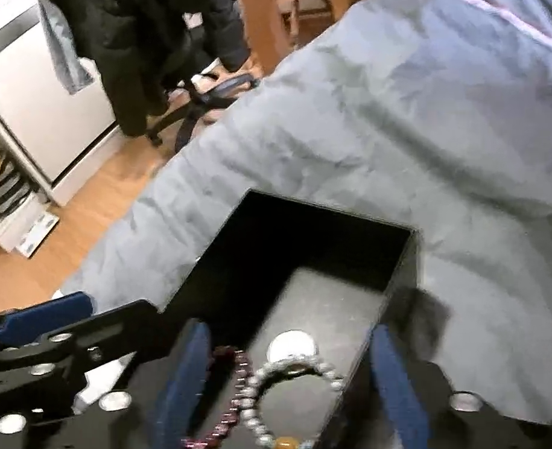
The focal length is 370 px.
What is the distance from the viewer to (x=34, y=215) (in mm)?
1742

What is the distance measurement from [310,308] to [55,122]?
6.209 ft

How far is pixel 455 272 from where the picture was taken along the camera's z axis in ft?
0.746

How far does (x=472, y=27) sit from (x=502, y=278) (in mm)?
265

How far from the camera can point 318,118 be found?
0.309m

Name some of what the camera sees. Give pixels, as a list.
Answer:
- pale bracelet (286, 405)

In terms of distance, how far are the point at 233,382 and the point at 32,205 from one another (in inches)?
78.74

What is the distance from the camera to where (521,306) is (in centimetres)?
19.2

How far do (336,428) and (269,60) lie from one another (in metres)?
0.546

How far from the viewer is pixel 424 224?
253mm

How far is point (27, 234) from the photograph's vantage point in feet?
5.535

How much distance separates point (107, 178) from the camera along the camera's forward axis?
5.646 feet

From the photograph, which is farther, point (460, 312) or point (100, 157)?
point (100, 157)

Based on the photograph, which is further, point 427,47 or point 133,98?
point 133,98

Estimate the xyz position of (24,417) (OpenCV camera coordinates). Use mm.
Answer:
(-57, 42, 61)

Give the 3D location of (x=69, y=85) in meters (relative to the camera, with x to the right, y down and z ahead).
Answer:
(-0.763, -0.515, 1.159)

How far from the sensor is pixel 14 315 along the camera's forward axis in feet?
0.483

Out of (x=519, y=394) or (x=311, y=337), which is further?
(x=311, y=337)
